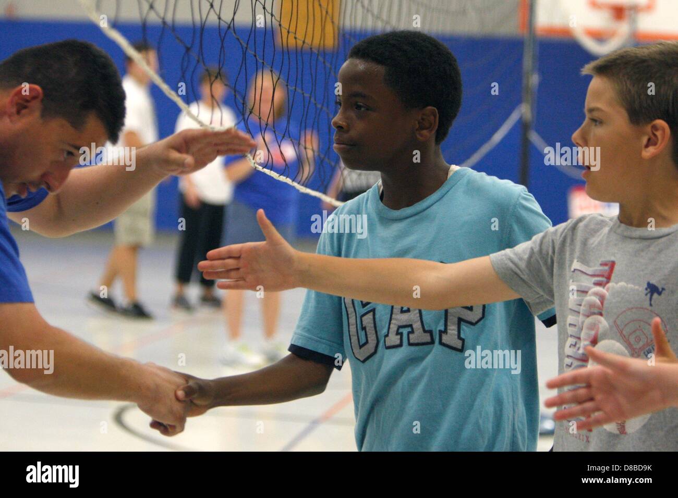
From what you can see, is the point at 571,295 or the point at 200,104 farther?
the point at 200,104

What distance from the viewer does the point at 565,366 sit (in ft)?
5.26

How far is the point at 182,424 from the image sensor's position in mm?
1946

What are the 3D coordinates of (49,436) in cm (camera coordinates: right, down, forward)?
(-152, 98, 424)

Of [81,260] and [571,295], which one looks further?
[81,260]

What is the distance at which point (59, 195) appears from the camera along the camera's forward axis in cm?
230

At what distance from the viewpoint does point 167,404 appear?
1903 mm

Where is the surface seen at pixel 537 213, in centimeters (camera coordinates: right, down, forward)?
(44, -8, 180)

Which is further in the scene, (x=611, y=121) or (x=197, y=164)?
(x=197, y=164)

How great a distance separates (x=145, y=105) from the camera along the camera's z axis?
673 centimetres

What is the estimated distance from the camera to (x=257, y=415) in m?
4.66

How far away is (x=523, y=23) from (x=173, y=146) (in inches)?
356

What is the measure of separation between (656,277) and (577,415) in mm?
331

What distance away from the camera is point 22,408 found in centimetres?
470

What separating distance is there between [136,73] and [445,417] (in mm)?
5725

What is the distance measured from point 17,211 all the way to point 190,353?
3.82 metres

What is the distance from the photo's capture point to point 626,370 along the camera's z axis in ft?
4.06

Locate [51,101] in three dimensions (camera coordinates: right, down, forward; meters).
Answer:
(-0.61, -0.31, 1.71)

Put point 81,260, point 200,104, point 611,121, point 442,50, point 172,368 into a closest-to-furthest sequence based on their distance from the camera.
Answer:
point 611,121 → point 442,50 → point 172,368 → point 200,104 → point 81,260

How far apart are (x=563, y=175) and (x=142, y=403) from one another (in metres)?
10.1

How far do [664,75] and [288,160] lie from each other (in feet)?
17.1

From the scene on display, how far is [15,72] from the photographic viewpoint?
1728 mm

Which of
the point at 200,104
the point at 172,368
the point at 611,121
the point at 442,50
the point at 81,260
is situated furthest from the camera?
the point at 81,260
